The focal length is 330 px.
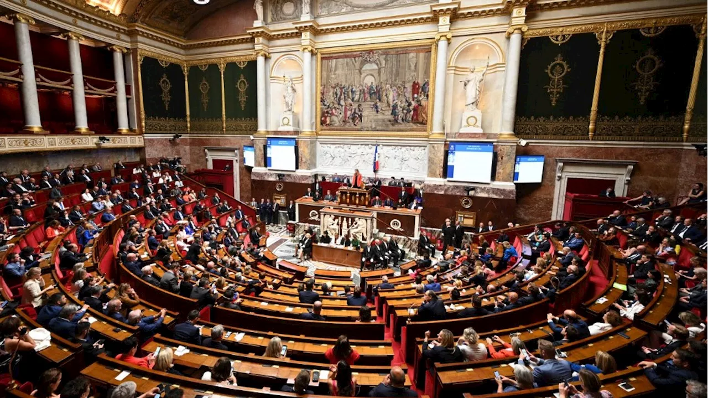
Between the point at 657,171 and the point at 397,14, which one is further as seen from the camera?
the point at 397,14

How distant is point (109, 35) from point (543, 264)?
22.1 m

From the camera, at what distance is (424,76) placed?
16.8 meters

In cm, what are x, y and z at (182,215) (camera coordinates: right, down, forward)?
(-740, 69, 1427)

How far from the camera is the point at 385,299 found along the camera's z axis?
24.0 ft

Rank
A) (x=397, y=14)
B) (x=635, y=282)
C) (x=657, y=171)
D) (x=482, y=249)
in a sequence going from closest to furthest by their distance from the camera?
(x=635, y=282) → (x=482, y=249) → (x=657, y=171) → (x=397, y=14)

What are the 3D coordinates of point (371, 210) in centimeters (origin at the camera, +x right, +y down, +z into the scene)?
(82, 53, 1512)

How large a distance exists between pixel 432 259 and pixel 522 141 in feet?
23.3

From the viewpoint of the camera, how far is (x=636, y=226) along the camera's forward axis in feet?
32.4

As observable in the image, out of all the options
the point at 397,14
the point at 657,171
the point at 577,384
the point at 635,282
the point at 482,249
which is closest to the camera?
the point at 577,384

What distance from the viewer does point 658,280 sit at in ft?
21.4

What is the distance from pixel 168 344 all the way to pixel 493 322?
5.31 m

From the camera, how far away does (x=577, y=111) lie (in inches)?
570

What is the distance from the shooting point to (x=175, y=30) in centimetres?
2009

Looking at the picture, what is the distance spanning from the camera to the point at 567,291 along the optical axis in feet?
21.6

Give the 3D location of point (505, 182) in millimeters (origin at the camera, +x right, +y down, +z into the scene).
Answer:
(7056, -771, 15336)

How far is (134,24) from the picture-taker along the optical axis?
1772 cm

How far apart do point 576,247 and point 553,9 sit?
10824mm

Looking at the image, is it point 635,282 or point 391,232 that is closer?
point 635,282

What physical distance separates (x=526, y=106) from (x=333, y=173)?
10.3m

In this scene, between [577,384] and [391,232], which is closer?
[577,384]

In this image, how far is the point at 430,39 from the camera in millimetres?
16344

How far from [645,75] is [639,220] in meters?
7.35
